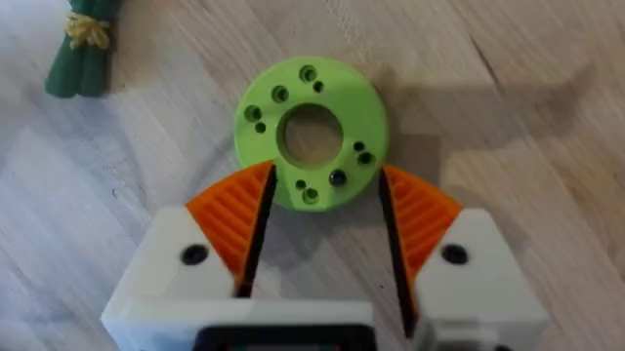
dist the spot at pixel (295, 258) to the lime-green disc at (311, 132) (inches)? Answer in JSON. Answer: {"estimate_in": 3.3}
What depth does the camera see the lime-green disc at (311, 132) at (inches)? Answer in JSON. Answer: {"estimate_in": 8.6}
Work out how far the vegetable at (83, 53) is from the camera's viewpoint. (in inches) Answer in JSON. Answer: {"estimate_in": 8.1}
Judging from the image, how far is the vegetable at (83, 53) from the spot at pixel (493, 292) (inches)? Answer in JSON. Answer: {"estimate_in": 9.5}
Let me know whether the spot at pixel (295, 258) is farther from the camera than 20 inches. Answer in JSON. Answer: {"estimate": false}
